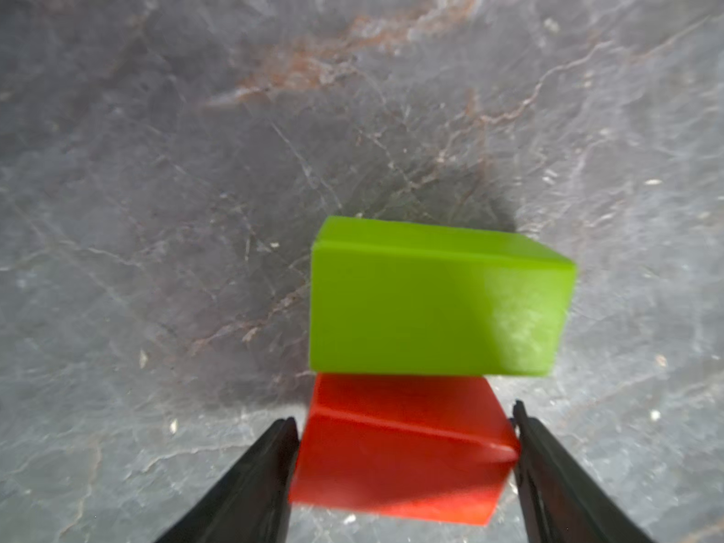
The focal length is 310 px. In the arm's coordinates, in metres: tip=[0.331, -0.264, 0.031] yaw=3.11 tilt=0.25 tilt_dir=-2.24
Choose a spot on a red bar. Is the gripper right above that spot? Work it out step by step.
Red bar: at (399, 457)
Where the gripper would land: (400, 440)
Gap right in the image ≈ -0.003 m
Gap up in the image ≈ 0.011 m (measured parallel to the ground, though from here the point appears below the landing spot)
Image right, in the arm's axes = (cos(yaw), sin(yaw)) = (cos(3.11), sin(3.11)) = (-1.000, 0.032)
Image up, in the arm's axes = (-sin(yaw), cos(yaw)) = (-0.032, -1.000)
Move = gap right × image right + gap up × image up = -0.003 × (-1.000, 0.032) + 0.011 × (-0.032, -1.000) = (0.003, -0.011) m
Target = tip + move = (0.331, -0.264) + (0.003, -0.011) = (0.334, -0.275) m
Length of the move = √(0.003² + (-0.011)²) = 0.011 m
Lined up (within 0.02 m)? 0.011 < 0.02, so yes
